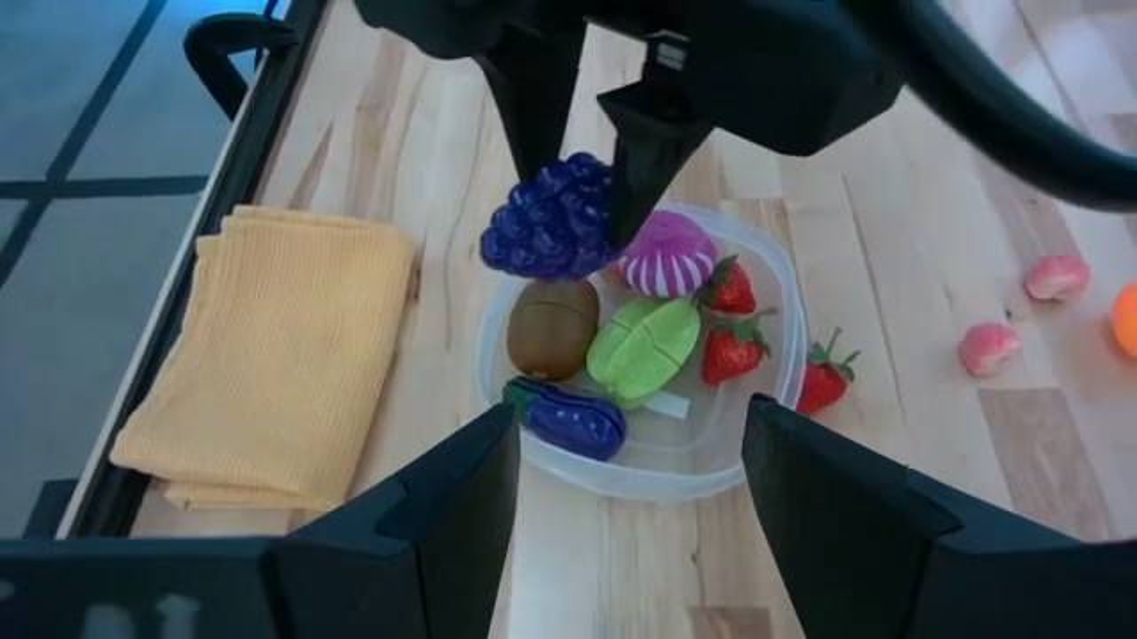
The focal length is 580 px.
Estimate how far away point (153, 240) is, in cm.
154.9
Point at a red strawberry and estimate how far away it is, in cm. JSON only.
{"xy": [830, 373], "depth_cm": 30.8}
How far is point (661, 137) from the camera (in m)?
0.17
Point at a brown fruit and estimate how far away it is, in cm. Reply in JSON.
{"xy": [555, 313], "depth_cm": 31.5}
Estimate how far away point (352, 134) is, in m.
0.47
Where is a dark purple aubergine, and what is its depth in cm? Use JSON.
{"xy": [578, 423], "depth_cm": 30.1}
